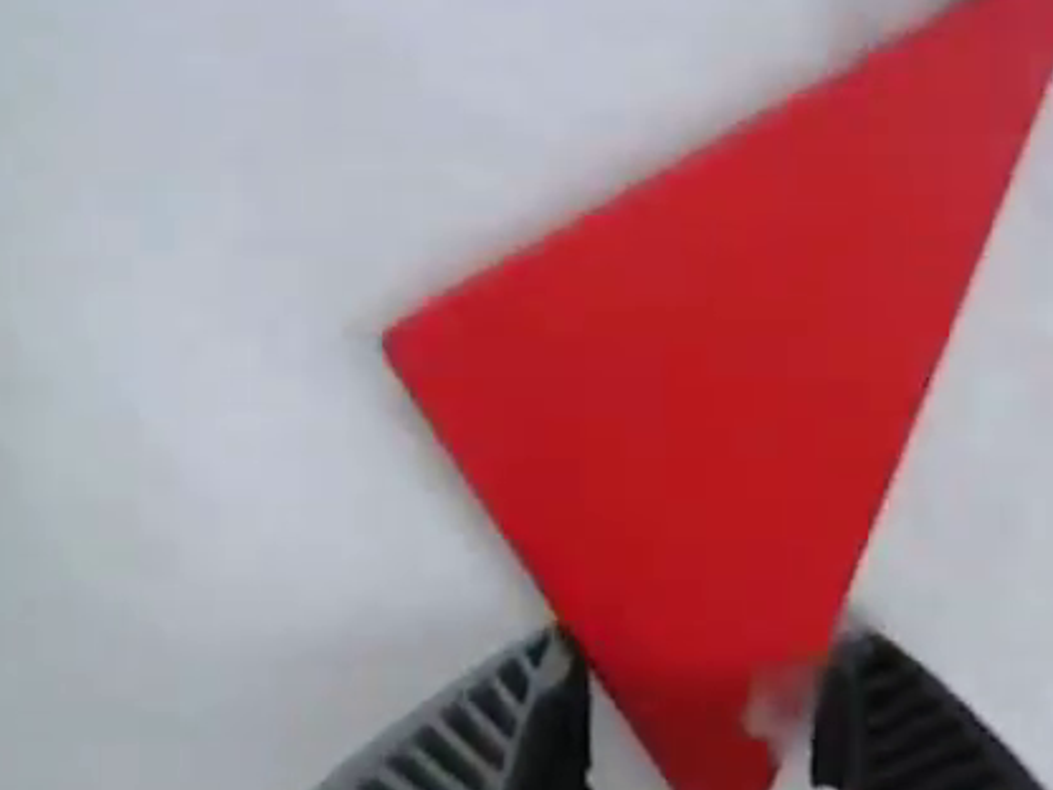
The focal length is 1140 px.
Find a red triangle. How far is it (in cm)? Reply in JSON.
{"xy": [674, 396], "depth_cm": 11.3}
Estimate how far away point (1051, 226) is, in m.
0.11
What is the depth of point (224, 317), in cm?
11.2
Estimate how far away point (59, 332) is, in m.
0.11
